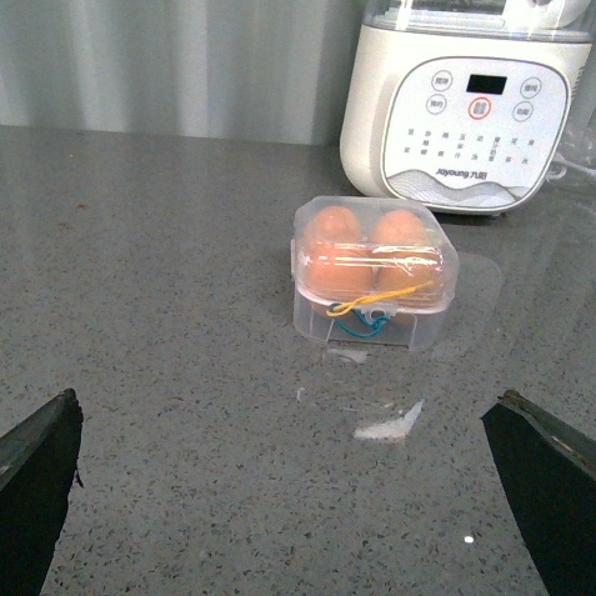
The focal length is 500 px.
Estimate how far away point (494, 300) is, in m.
0.377
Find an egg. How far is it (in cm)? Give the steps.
Position in the image: (335, 224)
Endpoints: (309, 222), (359, 225)
Size in pixels = sqrt((359 - 309)^2 + (225 - 222)^2) = 50 px
Actual size: about 3.4 cm
Depth = focal length * actual size / size in pixels = 500 * 3.4 / 50 = 34.0 cm
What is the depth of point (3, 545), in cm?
7.2
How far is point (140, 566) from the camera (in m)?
0.192
